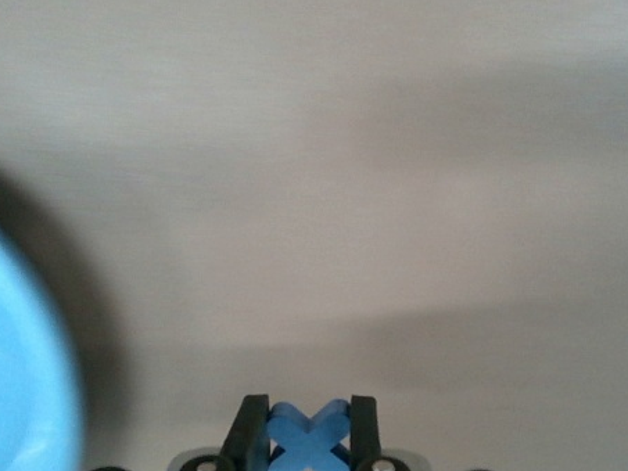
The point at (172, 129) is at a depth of 19.5 centimetres.
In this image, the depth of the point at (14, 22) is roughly 19.3 centimetres.
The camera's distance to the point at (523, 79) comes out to 17.6 centimetres.
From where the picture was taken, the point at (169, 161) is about 19.8 centimetres away.
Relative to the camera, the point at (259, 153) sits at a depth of 19.3 centimetres.
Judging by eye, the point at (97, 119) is 19.7 centimetres from the camera.
